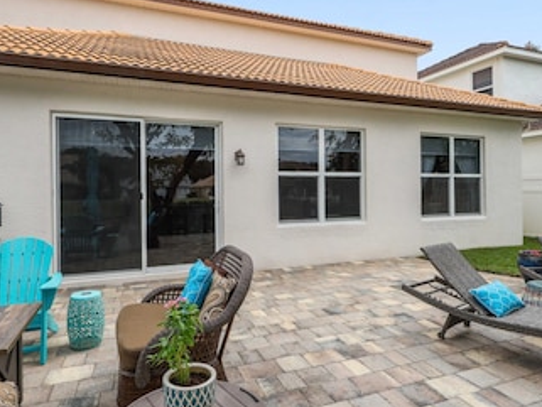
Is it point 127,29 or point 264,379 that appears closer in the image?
point 264,379

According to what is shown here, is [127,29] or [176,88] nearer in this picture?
[176,88]

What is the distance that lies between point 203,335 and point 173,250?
422 cm

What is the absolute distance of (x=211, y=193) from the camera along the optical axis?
23.0 ft

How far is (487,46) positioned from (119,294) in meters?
16.8

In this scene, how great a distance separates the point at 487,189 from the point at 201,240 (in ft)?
22.8

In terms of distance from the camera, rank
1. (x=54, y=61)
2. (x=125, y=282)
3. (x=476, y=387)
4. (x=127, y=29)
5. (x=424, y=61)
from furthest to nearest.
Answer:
(x=424, y=61) → (x=127, y=29) → (x=125, y=282) → (x=54, y=61) → (x=476, y=387)

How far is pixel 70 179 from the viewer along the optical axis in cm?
614

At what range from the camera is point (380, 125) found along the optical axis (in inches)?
320

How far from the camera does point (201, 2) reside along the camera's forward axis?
33.4 ft

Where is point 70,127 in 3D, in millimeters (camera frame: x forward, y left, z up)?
(6116, 3165, 1226)

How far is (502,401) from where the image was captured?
293 cm

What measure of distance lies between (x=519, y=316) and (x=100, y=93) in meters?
6.28

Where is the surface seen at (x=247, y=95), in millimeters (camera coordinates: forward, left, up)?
(6932, 435, 1989)

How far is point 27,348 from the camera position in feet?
12.6

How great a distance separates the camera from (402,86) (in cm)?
930

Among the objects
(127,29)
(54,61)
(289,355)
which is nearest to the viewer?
(289,355)

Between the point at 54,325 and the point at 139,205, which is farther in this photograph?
the point at 139,205

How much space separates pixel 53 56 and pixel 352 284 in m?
5.56

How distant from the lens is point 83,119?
6.16 metres

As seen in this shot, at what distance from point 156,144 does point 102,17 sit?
5101mm

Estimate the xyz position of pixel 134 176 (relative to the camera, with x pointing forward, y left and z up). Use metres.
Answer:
(6.44, 2.27, 0.48)

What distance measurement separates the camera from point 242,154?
7.01 metres
